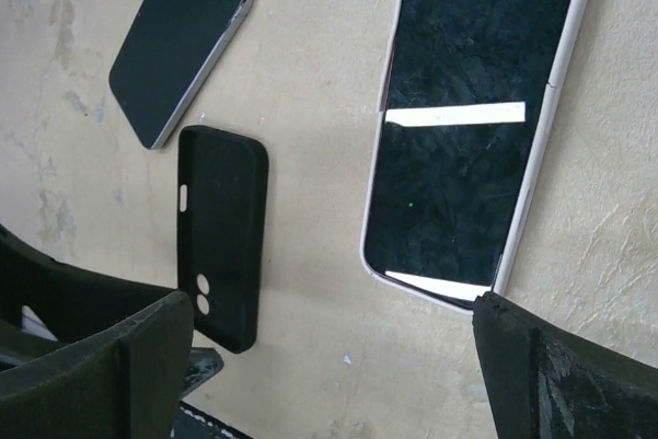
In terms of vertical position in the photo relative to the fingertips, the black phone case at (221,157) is further up.
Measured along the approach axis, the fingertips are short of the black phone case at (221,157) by 15.8 cm.
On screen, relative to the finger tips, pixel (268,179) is higher.
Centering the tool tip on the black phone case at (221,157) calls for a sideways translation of 7.4 cm left.
